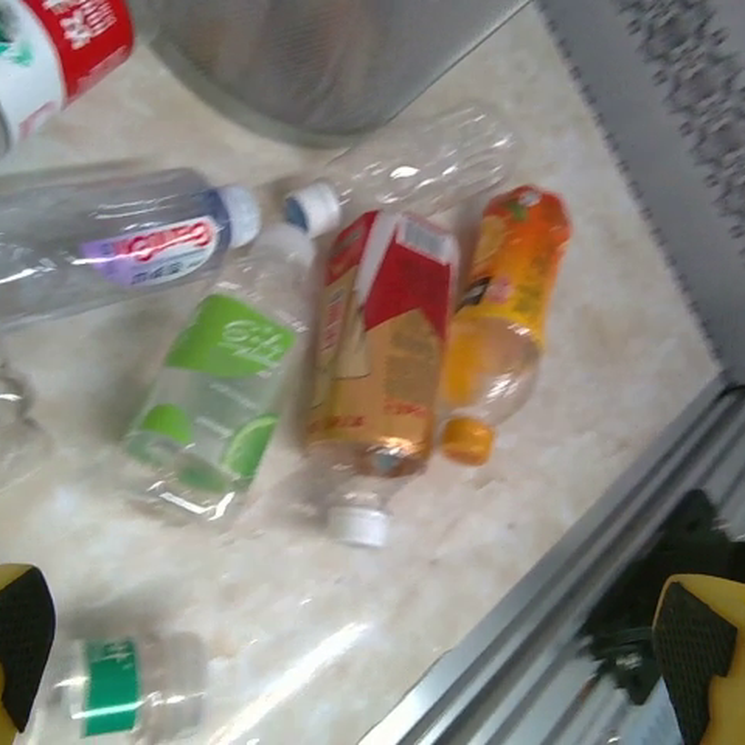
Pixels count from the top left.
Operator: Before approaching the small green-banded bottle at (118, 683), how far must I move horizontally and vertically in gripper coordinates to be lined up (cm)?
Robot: left: 8.6 cm / down: 12.7 cm
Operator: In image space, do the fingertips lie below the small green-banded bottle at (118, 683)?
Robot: no
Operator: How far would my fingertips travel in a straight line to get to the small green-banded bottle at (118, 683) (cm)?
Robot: about 17.3 cm
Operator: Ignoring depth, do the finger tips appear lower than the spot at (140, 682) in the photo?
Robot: no
